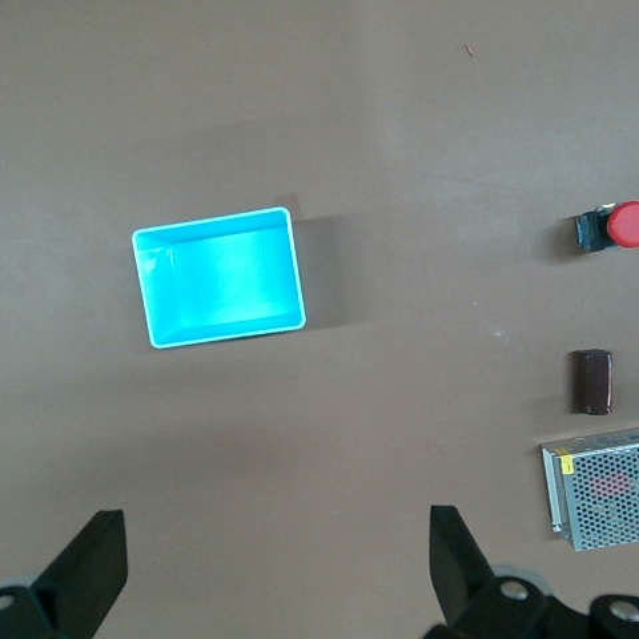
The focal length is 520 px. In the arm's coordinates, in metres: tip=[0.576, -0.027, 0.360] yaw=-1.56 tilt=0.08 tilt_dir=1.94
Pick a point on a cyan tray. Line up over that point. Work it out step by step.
Cyan tray: at (217, 278)
Spot straight below the gripper: (329, 344)
Offset right in the picture ~ -0.114 m
Offset up in the picture ~ 0.068 m
Picture right, in the arm's axes = (cos(yaw), sin(yaw)) = (cos(-1.56), sin(-1.56)) = (0.011, -1.000)
Picture up, in the arm's axes = (-sin(yaw), cos(yaw)) = (1.000, 0.011)
Move = offset right * picture right + offset up * picture up = -0.114 * (0.011, -1.000) + 0.068 * (1.000, 0.011) = (0.067, 0.115) m
Target = tip + move = (0.576, -0.027) + (0.067, 0.115) = (0.643, 0.088) m
Length of the move = sqrt(0.067**2 + 0.115**2) = 0.133 m
Lined up to begin with (within 0.02 m)? 0.133 >= 0.02, so no
